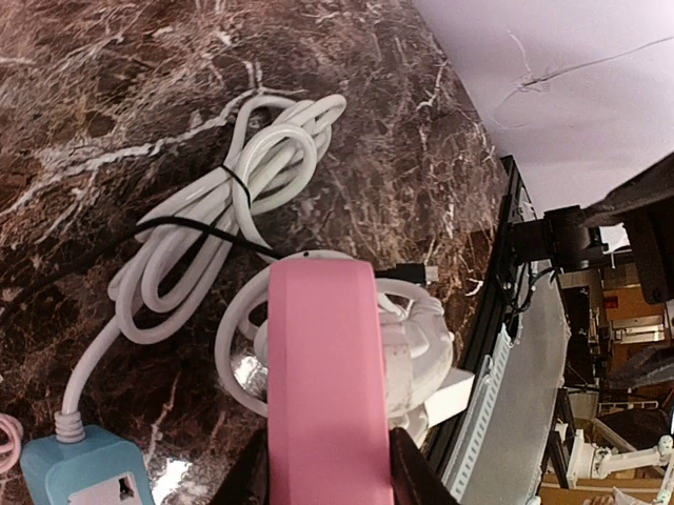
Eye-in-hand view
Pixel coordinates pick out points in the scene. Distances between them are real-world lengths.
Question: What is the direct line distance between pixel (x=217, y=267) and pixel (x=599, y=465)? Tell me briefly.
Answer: Pixel (x=217, y=267) and pixel (x=599, y=465) sit about 1130 millimetres from each other.

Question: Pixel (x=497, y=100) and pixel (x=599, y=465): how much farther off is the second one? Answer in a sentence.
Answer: The difference in camera distance, pixel (x=599, y=465) minus pixel (x=497, y=100), is 116 millimetres.

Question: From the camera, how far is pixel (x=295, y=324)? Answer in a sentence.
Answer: From the viewpoint of this photo, pixel (x=295, y=324) is 92 millimetres away.

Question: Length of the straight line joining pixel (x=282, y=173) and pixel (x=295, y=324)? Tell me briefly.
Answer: The straight-line distance between pixel (x=282, y=173) and pixel (x=295, y=324) is 113 millimetres.

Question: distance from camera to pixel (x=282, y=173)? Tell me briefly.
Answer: From the lens, pixel (x=282, y=173) is about 186 millimetres away.

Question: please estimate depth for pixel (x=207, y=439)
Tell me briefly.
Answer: Measured from the camera, pixel (x=207, y=439) is 174 millimetres away.

